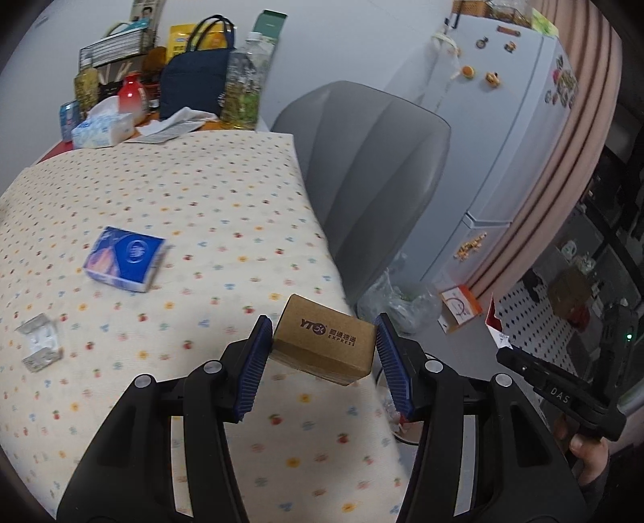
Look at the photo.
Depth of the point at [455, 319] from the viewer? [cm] about 110.1 cm
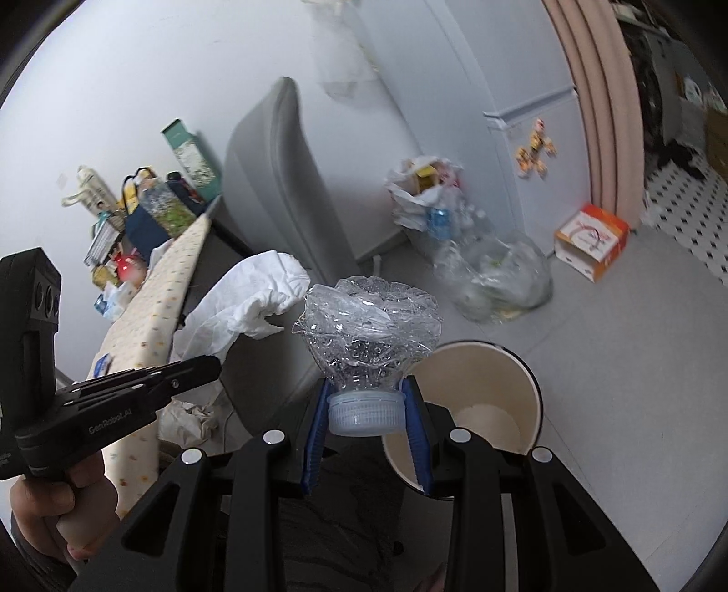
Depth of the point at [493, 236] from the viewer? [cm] about 90.1 cm
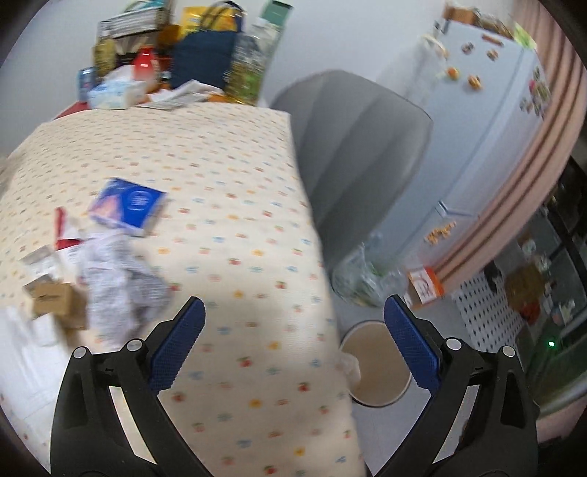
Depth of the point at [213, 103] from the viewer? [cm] about 41.1 cm
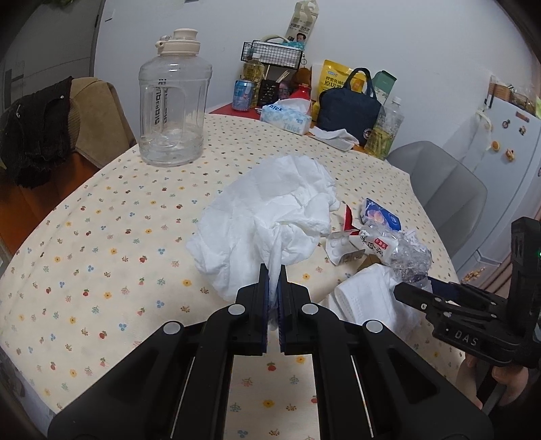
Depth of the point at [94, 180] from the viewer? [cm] about 23.5 cm
